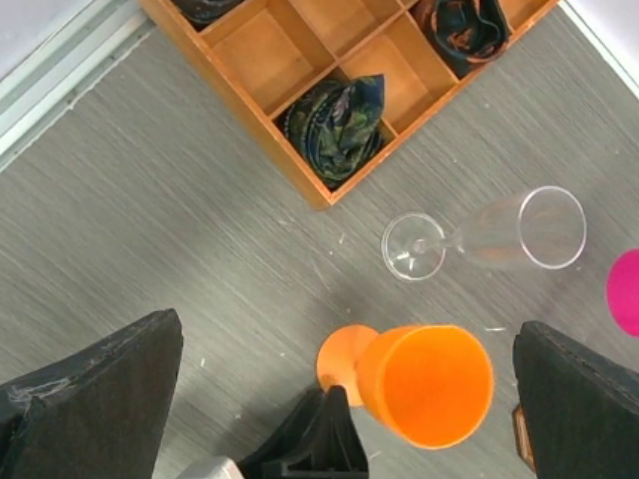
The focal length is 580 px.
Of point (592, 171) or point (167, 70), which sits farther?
point (592, 171)

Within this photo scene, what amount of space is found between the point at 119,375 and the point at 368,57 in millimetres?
501

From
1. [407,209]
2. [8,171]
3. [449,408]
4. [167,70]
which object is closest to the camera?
[449,408]

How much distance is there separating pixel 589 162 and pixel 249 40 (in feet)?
1.270

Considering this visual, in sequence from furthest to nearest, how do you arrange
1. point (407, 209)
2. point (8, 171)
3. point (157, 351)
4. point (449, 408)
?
point (407, 209) → point (8, 171) → point (449, 408) → point (157, 351)

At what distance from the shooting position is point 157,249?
501mm

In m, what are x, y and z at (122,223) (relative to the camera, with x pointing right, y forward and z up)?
(-0.162, 0.495, 0.013)

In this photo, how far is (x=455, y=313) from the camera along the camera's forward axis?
57.3 cm

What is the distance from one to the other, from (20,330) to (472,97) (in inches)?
18.44

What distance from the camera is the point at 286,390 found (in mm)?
521

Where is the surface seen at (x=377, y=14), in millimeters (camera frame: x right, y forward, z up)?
(56, 559, 214)

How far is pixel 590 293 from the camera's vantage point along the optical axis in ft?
2.035

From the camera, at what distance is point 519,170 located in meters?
0.607

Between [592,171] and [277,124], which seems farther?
[592,171]

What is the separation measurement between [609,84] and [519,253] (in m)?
0.396

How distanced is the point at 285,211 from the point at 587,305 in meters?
0.348

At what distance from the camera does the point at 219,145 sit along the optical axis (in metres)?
0.523

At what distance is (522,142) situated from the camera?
611 millimetres

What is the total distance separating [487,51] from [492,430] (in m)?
0.368

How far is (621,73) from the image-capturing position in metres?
0.657

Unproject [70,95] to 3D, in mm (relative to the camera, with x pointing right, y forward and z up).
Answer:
(-205, 498, 119)

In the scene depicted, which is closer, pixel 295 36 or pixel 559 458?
pixel 559 458

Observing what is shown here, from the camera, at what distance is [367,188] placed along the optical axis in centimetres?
55.8
